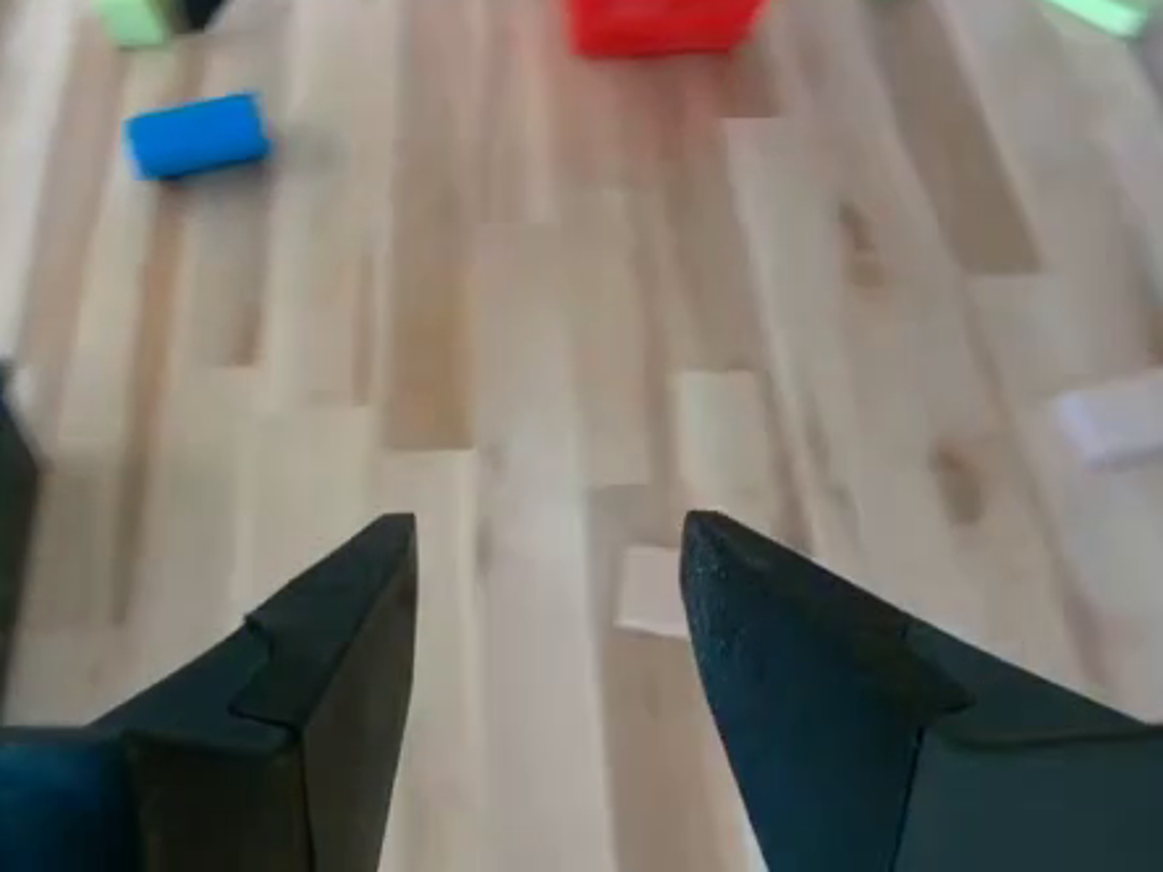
Query: A tight bounding box around the small wood block at (1148, 415) must grow to also include the blue cylinder at (200, 137). Which side edge has to be pushed outward, the left or right one?
1. right 2. left
Result: 2
Query: If the image were spun a whole turn in its own plane, would the blue cylinder at (200, 137) lie to the left or right of the small wood block at (1148, 415)?
1. right 2. left
Result: 2
